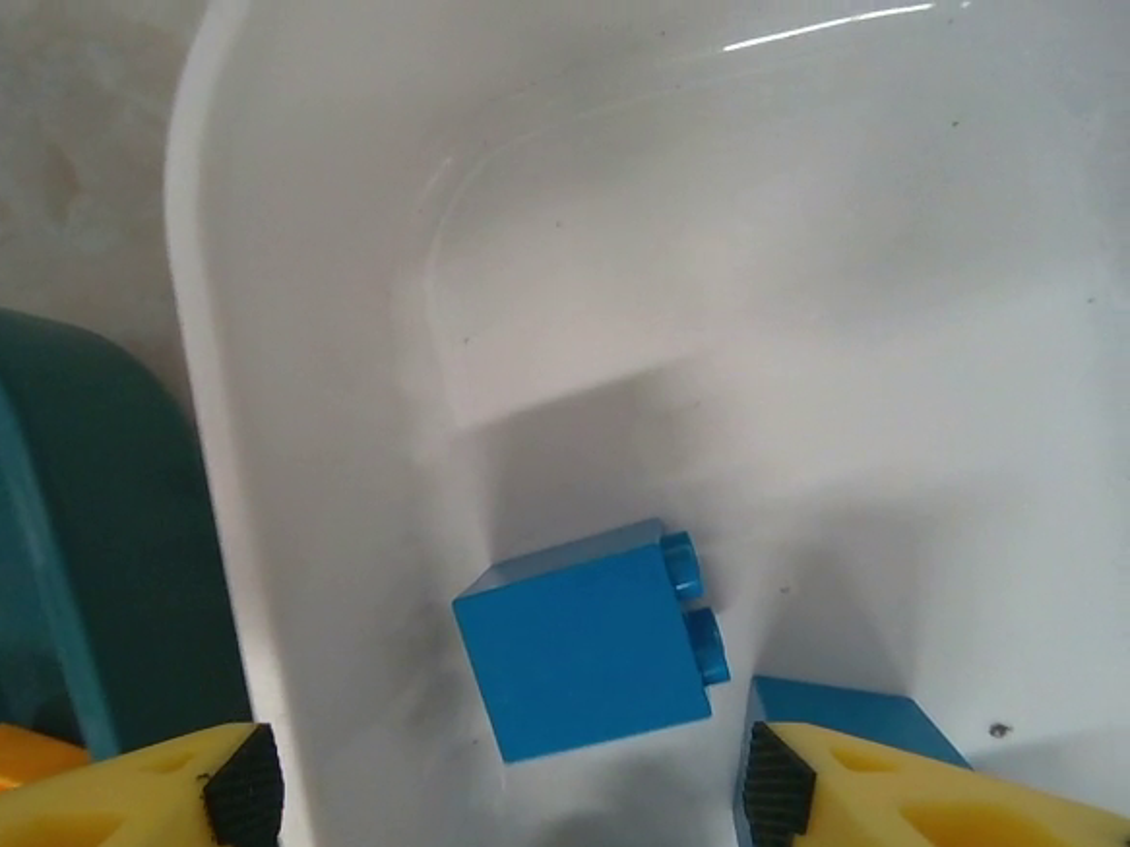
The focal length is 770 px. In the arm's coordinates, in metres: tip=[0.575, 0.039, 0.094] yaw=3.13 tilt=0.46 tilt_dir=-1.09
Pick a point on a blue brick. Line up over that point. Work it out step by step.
Blue brick: at (590, 654)
Going straight down, the gripper lands at: (566, 665)
Error right in the picture ≈ 0.004 m
Error up in the picture ≈ 0.002 m
Picture right, in the arm's axes = (cos(yaw), sin(yaw)) = (cos(3.13), sin(3.13)) = (-1.000, 0.012)
Picture up, in the arm's axes = (-sin(yaw), cos(yaw)) = (-0.012, -1.000)
Move = error right * picture right + error up * picture up = 0.004 * (-1.000, 0.012) + 0.002 * (-0.012, -1.000) = (-0.004, -0.002) m
New position = tip + move = (0.575, 0.039) + (-0.004, -0.002) = (0.571, 0.037) m
Distance to move = sqrt((-0.004)^2 + (-0.002)^2) = 0.004 m
Lined up to begin with (within 0.02 m)? 0.004 < 0.02, so yes
